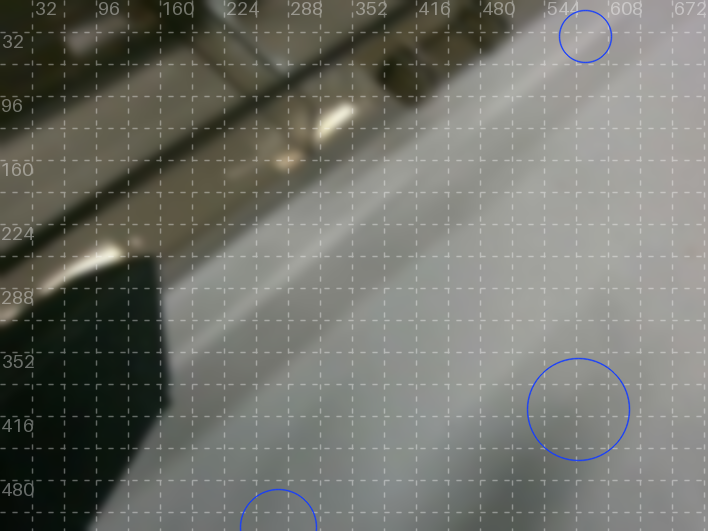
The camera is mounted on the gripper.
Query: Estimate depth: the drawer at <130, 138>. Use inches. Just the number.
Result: 6.7
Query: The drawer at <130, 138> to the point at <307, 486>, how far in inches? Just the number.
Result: 4.3
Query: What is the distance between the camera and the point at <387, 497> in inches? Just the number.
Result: 4.8
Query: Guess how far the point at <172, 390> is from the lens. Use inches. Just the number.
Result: 5.3
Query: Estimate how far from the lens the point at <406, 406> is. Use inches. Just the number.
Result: 5.2
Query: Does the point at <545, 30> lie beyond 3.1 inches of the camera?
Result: yes
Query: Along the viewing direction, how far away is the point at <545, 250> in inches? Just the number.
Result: 5.9
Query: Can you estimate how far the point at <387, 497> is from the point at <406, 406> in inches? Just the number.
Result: 0.8
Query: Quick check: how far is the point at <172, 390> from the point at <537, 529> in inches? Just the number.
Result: 3.3
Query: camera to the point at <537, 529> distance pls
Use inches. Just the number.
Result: 4.6
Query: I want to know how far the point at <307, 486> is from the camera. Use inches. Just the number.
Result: 4.8
